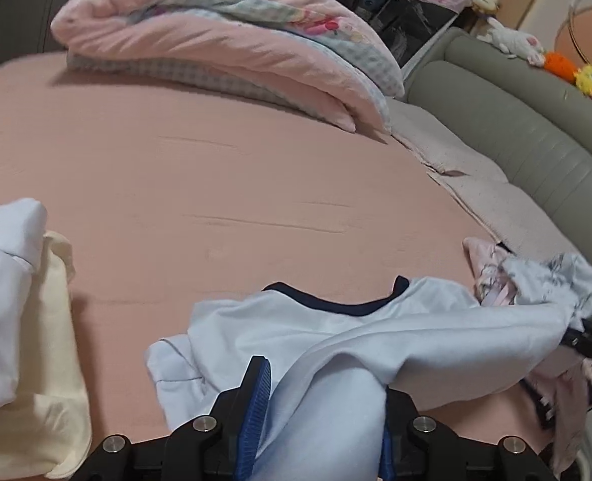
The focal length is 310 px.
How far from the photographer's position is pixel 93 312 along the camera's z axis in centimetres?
19.8

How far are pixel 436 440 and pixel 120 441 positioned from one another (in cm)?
8.6

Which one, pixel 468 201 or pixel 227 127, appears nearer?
pixel 227 127

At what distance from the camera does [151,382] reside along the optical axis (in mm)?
178

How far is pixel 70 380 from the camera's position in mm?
121

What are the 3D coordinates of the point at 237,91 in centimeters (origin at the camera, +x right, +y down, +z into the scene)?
(-15.0, -37.9, 70.6)

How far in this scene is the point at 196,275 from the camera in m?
0.264

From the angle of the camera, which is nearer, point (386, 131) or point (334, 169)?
point (334, 169)

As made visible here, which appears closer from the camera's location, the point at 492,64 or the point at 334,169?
the point at 334,169

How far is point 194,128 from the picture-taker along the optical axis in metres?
0.494

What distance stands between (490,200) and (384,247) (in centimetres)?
51.1

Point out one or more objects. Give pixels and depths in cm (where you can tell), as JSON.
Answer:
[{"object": "pink bed", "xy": [165, 181], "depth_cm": 35.2}, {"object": "grey headboard", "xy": [568, 156]}, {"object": "light blue T-shirt", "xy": [417, 338]}, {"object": "folded pink duvet", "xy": [227, 56], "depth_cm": 59.0}]

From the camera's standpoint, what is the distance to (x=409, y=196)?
1.926 ft

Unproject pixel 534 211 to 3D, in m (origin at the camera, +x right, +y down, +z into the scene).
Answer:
(0.725, -0.118, 0.735)

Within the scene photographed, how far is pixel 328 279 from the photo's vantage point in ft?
1.048

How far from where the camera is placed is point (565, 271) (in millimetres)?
330

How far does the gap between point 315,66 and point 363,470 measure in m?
0.731

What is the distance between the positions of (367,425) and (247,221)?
29.0 centimetres
